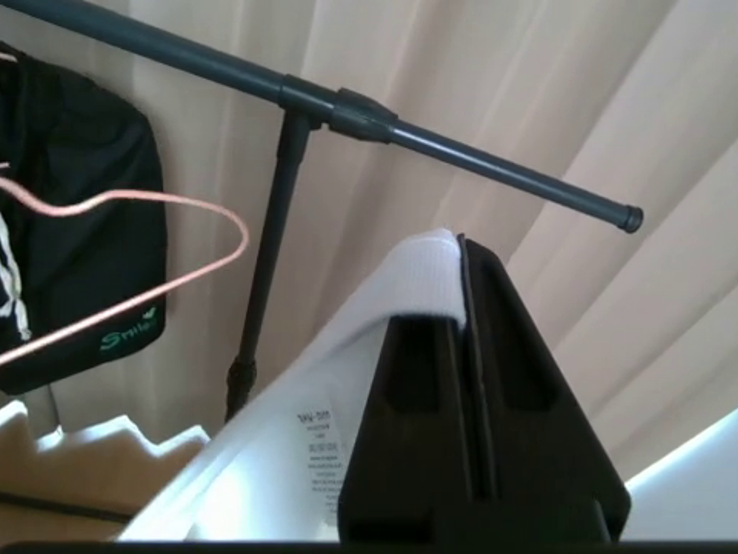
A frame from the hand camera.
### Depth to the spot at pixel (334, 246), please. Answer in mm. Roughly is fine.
873

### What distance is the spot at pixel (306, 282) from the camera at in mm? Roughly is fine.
922

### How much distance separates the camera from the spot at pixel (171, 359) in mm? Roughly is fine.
1111

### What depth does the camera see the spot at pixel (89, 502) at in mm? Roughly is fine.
1251

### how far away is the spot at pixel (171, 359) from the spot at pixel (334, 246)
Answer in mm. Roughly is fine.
489

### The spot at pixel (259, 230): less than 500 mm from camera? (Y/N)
N.

